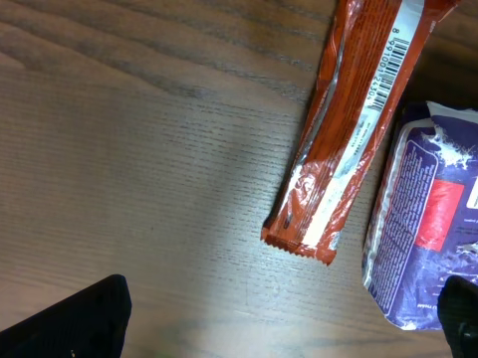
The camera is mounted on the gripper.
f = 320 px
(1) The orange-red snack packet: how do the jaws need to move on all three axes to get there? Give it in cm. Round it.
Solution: right 4, then up 7, then forward 8
